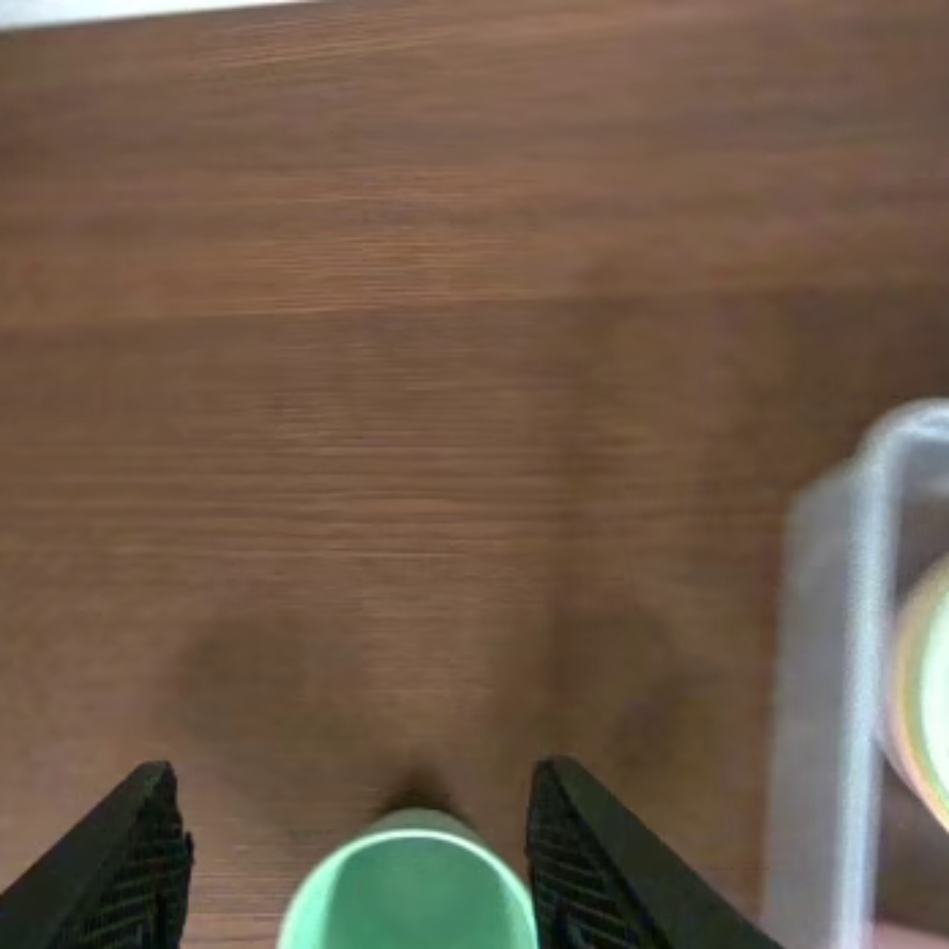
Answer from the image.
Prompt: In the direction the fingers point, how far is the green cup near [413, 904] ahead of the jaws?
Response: About 161 millimetres.

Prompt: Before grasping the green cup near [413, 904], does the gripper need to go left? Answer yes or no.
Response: no

